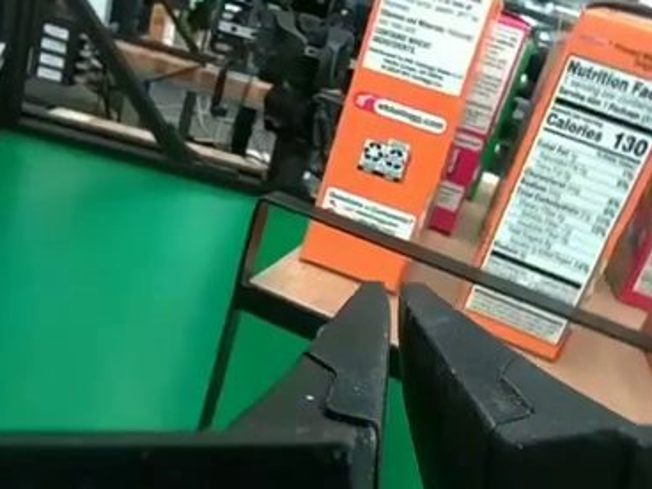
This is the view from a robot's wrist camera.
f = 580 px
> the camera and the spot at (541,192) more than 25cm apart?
No
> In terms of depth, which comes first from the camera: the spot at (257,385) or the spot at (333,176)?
The spot at (333,176)
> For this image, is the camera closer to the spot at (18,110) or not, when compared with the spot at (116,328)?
No
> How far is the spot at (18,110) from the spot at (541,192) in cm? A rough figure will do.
70cm
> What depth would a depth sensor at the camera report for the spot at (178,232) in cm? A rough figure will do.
51cm
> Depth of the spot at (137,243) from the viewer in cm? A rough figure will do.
47cm
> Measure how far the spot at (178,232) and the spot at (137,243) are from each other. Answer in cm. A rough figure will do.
5cm
